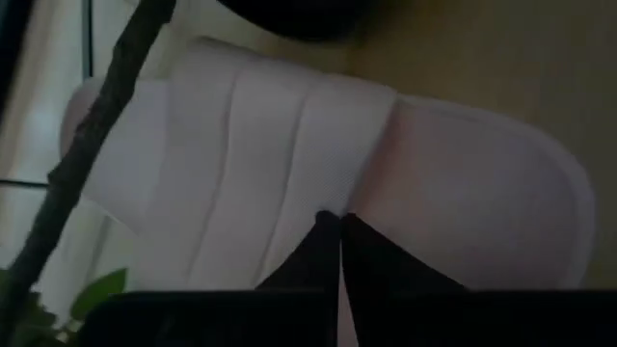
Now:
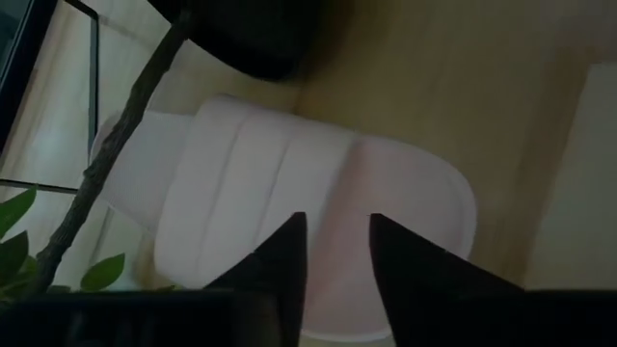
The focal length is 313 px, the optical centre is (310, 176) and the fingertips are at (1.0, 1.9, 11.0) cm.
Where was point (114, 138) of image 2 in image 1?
[91, 124]
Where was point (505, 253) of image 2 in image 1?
out of view
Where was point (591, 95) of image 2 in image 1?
out of view
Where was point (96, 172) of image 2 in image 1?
[67, 175]
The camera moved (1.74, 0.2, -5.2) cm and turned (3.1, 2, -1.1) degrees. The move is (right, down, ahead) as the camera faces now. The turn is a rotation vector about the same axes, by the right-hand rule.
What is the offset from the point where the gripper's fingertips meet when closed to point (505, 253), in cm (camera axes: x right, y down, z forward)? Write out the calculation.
Same point in image 1: out of view, so can't triangulate
Depth by eye ≈ 13.6 cm
Right of the camera = (x - centre x) × depth / focal length = (505 - 310) × 13.6 / 313 = 8.5 cm
Down from the camera = (y - centre y) × depth / focal length = (253 - 176) × 13.6 / 313 = 3.3 cm
From the fingertips = (right, down, depth) - fingertips = (8.5, 3.3, 13.6) - (1.0, 1.9, 11.0) = (7.5, 1.4, 2.6) cm
Is that point where the fingertips would close? no
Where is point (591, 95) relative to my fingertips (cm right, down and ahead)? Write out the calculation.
Same point in image 1: out of view, so can't triangulate
Depth by eye ≈ 13.3 cm
Right of the camera ≈ 12.1 cm
Down from the camera ≈ -3.5 cm
From the fingertips = (right, down, depth) - fingertips = (12.1, -3.5, 13.3) - (1.0, 1.9, 11.0) = (11.1, -5.4, 2.3) cm
Is that point where the fingertips would close? no
